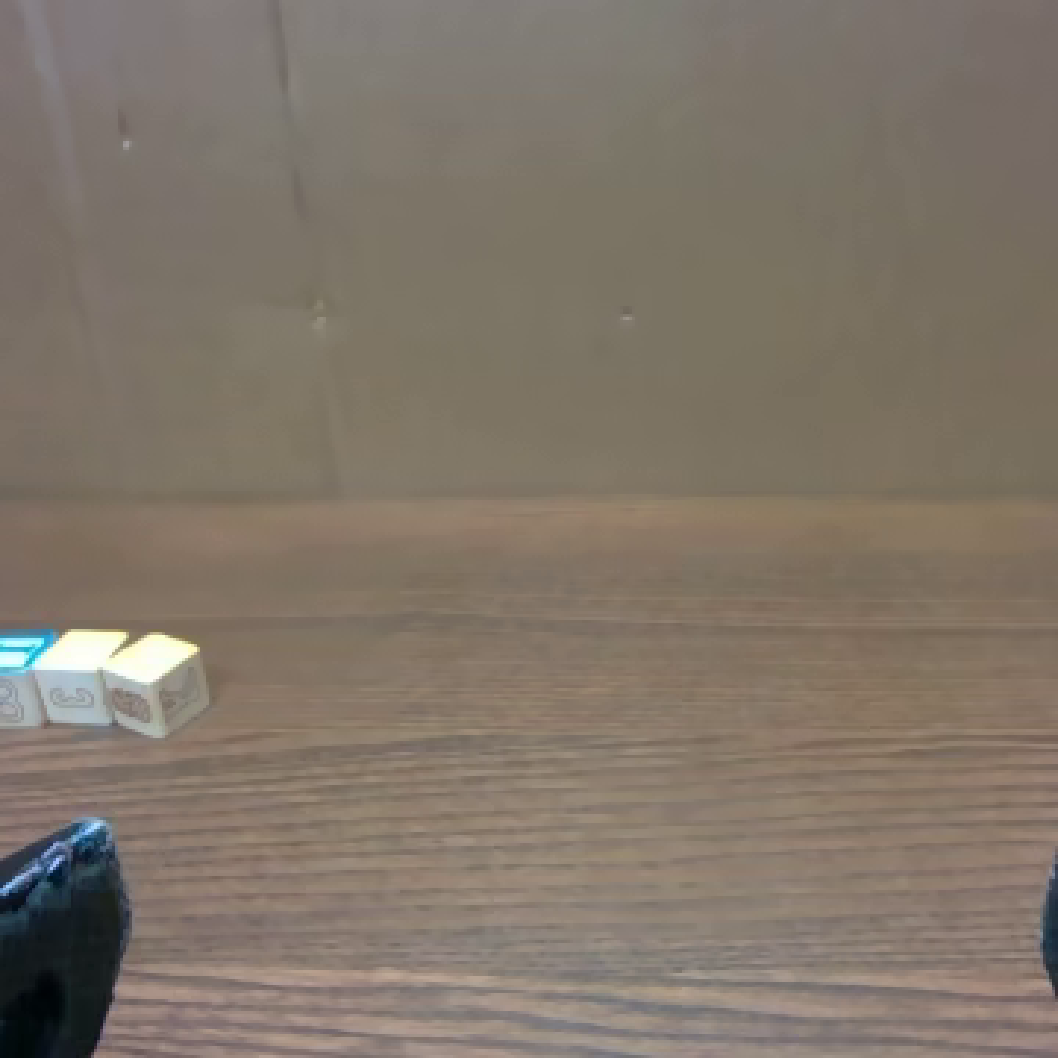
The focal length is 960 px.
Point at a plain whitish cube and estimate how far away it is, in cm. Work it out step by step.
Position in the image: (154, 677)
Edge pixels: (143, 639), (169, 732)
Size in the image = √((169 − 143)² + (732 − 639)²) = 97 px
Actual size ≈ 4.2 cm
Depth = focal length × actual size / size in the image = 960 × 4.2 / 97 = 41.6 cm
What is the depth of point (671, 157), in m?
0.541
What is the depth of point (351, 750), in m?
0.402
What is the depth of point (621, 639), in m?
0.477
